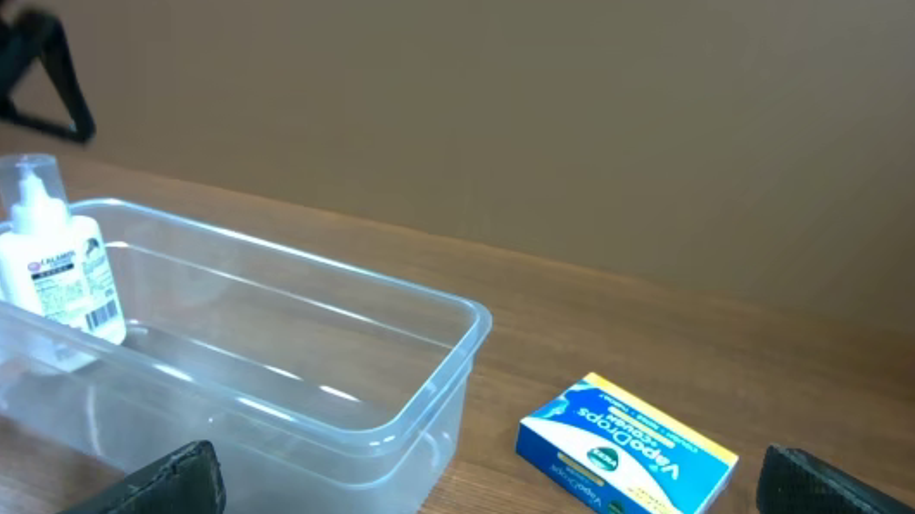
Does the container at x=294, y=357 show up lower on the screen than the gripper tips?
No.

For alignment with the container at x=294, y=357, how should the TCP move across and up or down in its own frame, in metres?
The gripper should go 0.152 m to the left and 0.152 m down.

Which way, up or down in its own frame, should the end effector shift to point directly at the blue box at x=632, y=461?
For pointing at the blue box at x=632, y=461, the required vertical shift in the end effector's frame is down.

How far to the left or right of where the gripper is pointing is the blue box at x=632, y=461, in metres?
Something like 0.073 m to the right.

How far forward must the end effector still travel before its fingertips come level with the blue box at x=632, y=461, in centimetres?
Something like 18.1 cm.

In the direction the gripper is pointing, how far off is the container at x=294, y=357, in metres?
That'd be 0.261 m.

